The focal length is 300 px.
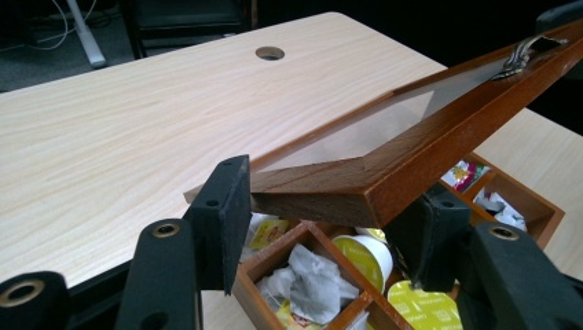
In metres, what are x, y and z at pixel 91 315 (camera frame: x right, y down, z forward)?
(-0.039, 0.030, 0.059)

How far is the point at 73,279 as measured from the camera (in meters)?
0.230

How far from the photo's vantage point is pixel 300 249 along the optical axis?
21.7cm

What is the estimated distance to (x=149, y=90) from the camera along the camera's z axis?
40.2 centimetres

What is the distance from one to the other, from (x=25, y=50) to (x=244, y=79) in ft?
5.487

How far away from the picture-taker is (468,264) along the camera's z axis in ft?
0.224

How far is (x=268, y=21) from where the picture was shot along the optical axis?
1316 millimetres

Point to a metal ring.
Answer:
[527,51]

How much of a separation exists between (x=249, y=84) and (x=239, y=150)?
0.136 metres

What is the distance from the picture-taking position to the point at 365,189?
0.207 ft

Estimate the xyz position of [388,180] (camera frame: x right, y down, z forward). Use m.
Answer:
(0.021, 0.004, 0.065)

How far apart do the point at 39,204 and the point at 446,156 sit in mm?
333

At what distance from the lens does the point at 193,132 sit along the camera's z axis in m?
0.354

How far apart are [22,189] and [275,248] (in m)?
0.254

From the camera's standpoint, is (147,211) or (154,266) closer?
(154,266)

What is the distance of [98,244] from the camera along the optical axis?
0.251 m

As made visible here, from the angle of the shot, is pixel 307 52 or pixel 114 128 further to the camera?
pixel 307 52

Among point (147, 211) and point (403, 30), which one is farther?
point (403, 30)
